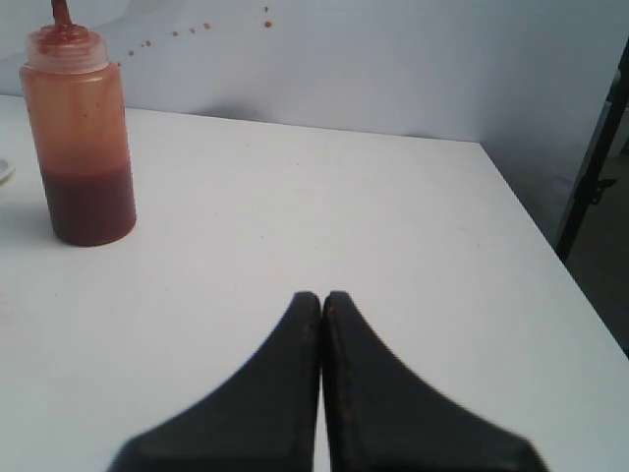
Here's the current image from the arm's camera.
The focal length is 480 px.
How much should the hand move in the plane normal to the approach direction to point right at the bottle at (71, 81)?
left by 17.8cm, then up by 4.1cm
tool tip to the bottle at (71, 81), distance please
about 33.0cm
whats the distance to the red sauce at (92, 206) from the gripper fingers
about 35.2cm
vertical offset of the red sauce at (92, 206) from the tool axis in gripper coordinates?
down by 6.3cm
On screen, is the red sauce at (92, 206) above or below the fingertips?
above
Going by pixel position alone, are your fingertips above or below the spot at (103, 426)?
above
